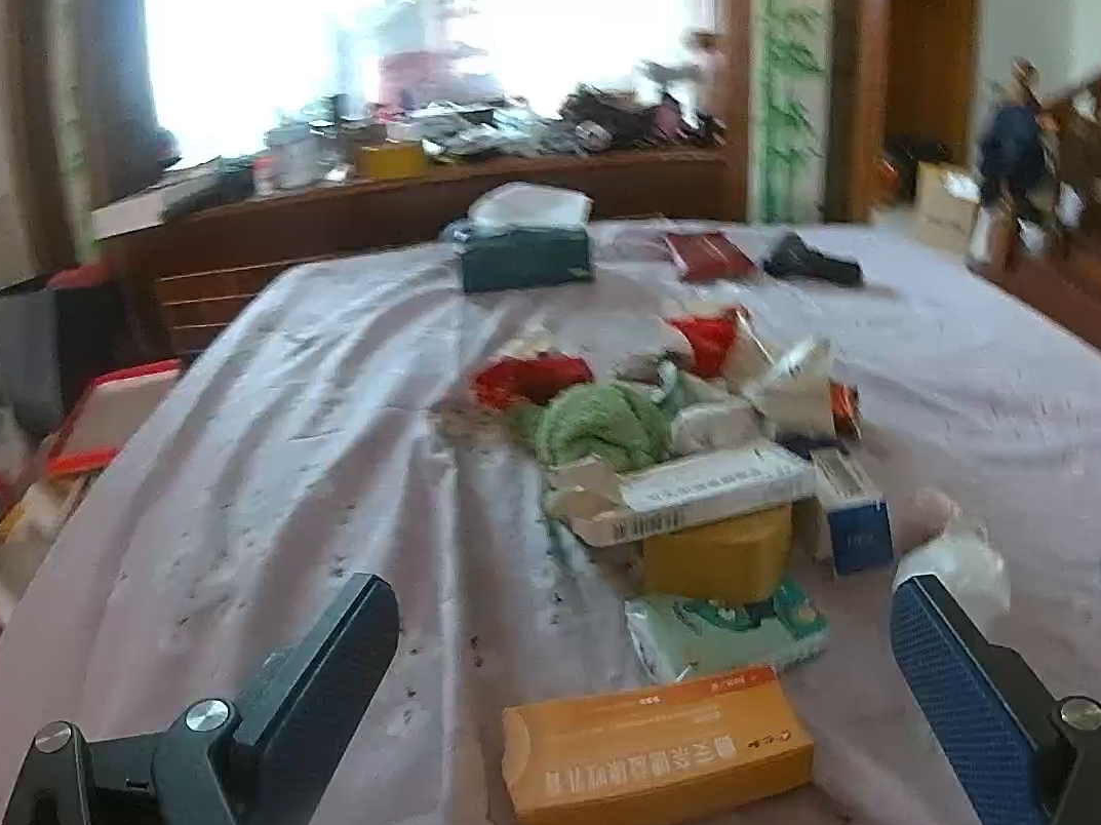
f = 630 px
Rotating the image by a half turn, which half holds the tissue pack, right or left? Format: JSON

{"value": "left"}

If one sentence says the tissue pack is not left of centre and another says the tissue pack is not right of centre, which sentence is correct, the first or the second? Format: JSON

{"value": "the first"}

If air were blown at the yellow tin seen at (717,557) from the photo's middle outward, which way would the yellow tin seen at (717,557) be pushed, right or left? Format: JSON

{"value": "right"}

